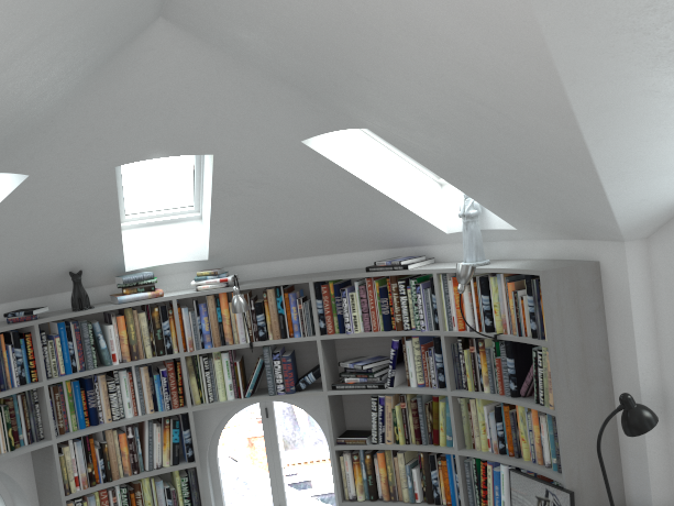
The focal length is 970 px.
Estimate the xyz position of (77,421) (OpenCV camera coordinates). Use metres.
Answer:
(-1.70, 1.11, 6.32)

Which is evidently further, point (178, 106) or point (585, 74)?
point (178, 106)

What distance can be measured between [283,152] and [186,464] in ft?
7.66

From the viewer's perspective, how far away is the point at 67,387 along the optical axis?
6.26 m

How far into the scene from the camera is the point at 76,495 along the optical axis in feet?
20.4

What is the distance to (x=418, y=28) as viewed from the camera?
322cm

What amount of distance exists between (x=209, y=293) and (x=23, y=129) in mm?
2280

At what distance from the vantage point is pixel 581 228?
5194 mm

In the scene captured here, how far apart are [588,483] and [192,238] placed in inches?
120

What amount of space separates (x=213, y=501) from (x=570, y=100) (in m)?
4.74

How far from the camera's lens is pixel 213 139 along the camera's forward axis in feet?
18.2

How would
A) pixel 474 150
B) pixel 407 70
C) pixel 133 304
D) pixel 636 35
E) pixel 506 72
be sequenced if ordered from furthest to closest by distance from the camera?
pixel 133 304
pixel 474 150
pixel 407 70
pixel 506 72
pixel 636 35

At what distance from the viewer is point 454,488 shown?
6.23 metres

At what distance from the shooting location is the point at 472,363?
19.7 ft

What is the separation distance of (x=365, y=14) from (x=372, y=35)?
20cm

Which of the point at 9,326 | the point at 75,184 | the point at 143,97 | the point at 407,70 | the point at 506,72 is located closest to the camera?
the point at 506,72

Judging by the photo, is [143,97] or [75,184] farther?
[75,184]

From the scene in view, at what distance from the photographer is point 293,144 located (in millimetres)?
5546

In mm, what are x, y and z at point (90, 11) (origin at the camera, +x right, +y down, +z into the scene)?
(-808, -792, 3176)

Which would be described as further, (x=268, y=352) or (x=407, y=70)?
(x=268, y=352)

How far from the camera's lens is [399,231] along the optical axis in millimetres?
6349

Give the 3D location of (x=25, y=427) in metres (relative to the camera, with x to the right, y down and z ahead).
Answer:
(-1.96, 1.10, 6.06)

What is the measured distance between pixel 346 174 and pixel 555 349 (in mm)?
1560
